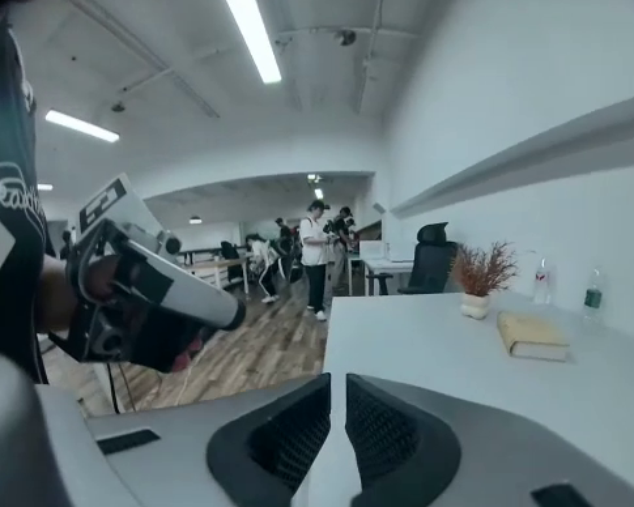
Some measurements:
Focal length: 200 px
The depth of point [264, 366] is 1.5 meters.
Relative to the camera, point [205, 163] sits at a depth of 3.2 meters.
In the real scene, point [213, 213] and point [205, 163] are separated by 1.9 meters, point to point.
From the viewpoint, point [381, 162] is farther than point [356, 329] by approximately 2.4 meters.
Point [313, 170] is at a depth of 3.0 meters.
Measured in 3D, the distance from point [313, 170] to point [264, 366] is 2.8 meters.
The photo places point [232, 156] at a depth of 3.1 meters.
